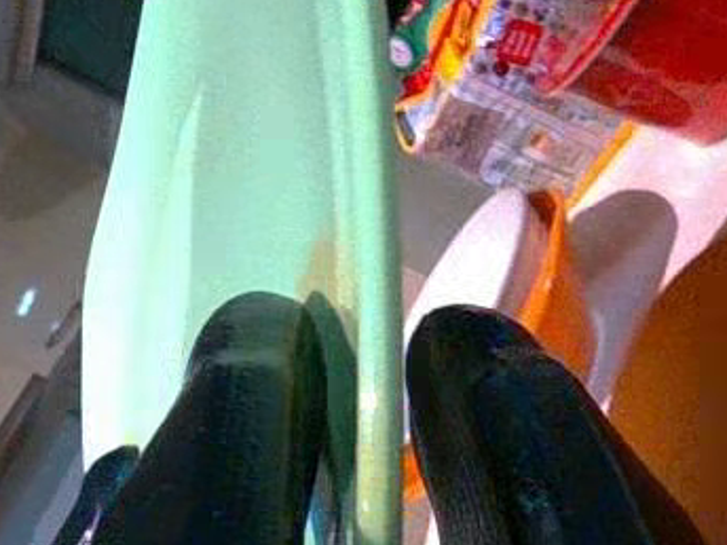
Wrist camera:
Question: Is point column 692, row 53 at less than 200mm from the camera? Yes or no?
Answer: No

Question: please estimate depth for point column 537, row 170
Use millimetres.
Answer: 582mm

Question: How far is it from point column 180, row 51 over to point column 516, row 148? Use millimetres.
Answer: 420mm

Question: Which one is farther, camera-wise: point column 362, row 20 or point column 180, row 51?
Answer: Point column 180, row 51

